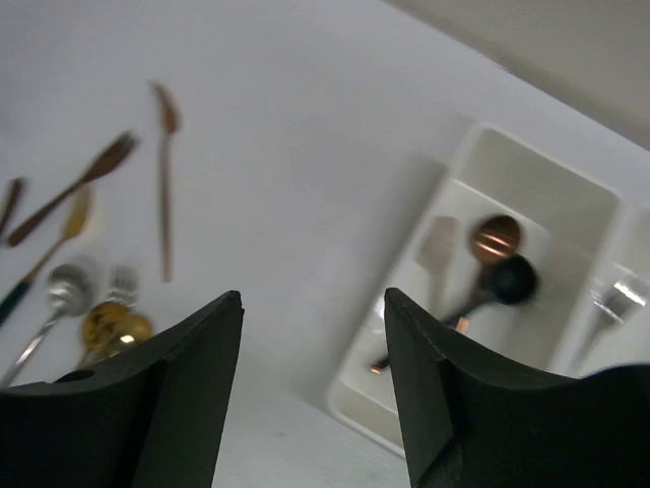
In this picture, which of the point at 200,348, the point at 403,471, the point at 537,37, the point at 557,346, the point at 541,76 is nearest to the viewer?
the point at 200,348

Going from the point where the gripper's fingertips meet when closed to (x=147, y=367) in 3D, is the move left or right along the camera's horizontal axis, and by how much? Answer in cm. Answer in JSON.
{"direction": "left", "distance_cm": 3.0}

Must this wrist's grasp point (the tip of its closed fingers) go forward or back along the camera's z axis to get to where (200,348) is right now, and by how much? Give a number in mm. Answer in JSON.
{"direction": "back", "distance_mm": 50}

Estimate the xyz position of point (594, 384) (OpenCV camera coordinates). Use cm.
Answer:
(2.5, 1.3, 3.7)

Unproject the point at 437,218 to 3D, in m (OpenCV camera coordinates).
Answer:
(0.103, -0.027, 0.376)

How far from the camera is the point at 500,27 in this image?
0.425m

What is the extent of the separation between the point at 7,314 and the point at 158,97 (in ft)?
0.866

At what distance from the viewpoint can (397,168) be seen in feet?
1.394

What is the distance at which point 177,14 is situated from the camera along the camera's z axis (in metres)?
0.457

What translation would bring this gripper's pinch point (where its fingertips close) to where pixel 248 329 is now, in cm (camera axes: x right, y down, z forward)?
(-7.0, 6.0, 23.6)

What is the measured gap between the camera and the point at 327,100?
44.0 cm

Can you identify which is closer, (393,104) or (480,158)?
(480,158)

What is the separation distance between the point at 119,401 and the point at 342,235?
35.1 cm

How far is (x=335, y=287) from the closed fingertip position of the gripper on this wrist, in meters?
0.249

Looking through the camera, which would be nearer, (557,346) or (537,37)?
(557,346)

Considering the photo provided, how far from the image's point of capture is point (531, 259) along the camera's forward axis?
40.4 centimetres

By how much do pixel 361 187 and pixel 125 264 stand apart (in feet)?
0.818

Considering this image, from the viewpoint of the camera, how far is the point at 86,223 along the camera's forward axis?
403 millimetres

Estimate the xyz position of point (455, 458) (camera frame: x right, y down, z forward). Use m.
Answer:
(0.022, 0.036, 0.068)

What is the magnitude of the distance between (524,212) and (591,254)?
93 mm

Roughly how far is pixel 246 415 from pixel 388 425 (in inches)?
5.17

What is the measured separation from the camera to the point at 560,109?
44.4 cm

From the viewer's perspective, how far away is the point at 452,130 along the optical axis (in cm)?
43.6

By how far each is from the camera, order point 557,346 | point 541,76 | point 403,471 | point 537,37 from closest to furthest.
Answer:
1. point 557,346
2. point 403,471
3. point 537,37
4. point 541,76

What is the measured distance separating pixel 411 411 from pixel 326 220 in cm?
31.8

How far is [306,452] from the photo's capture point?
36.4 centimetres
